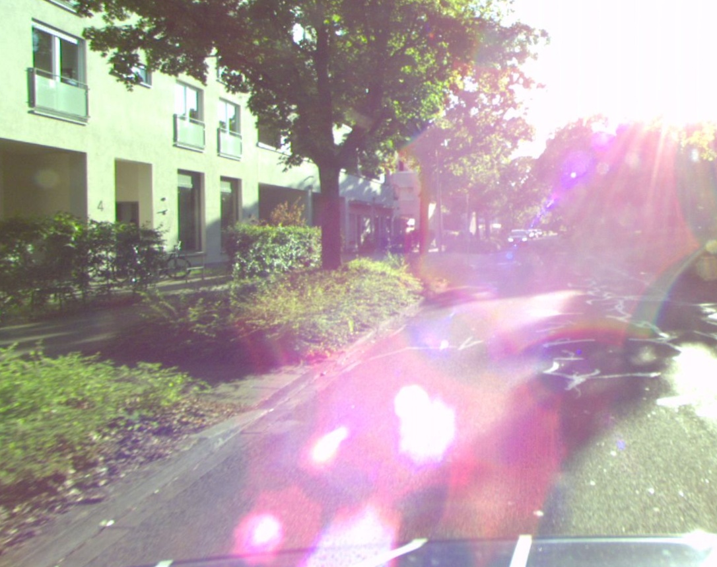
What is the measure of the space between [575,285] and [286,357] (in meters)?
11.4

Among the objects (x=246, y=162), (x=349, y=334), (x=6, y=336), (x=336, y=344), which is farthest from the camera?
(x=246, y=162)

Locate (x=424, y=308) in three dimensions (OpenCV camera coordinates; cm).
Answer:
(159, 56, 1350)

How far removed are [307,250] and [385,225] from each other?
27.8m

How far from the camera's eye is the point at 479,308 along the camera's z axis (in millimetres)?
12770

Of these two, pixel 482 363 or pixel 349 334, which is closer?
pixel 482 363

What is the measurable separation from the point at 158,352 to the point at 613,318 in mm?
7312

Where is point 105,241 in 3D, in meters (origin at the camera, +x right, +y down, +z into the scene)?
(-4.43, -0.84, 13.05)

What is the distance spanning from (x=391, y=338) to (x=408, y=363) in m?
1.92

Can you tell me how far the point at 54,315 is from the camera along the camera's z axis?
1278 cm

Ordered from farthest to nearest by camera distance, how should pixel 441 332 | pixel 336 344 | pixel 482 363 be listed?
1. pixel 441 332
2. pixel 336 344
3. pixel 482 363

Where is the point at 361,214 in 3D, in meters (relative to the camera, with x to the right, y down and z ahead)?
(0.67, -4.83, 43.10)

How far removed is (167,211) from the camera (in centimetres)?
2216

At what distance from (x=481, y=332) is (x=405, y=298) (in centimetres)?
258

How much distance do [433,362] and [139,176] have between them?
16.1 metres

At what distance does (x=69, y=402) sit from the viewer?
15.5ft

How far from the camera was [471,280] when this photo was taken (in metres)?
19.9

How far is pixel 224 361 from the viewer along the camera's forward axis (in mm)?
8000

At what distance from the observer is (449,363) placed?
781cm

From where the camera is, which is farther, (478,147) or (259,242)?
(478,147)

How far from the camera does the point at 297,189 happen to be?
32939 millimetres

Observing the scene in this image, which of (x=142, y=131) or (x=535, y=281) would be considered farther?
(x=142, y=131)

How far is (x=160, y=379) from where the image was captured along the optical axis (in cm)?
770
